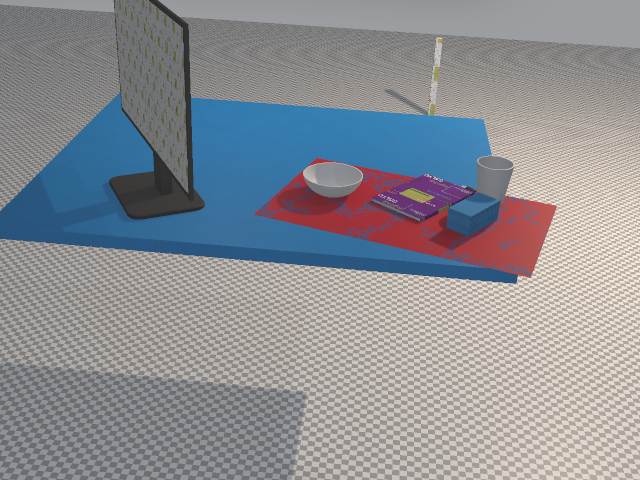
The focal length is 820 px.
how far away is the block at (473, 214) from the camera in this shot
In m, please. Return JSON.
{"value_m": 1.73}
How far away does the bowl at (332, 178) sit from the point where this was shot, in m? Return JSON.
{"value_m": 1.94}
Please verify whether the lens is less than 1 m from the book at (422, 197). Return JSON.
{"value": false}
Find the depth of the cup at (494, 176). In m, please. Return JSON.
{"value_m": 1.83}
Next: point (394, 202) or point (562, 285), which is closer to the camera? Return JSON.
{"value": "point (394, 202)"}
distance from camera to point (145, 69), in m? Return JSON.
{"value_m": 1.73}
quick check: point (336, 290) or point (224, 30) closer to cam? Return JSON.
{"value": "point (336, 290)"}
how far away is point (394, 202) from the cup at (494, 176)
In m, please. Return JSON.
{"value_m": 0.23}
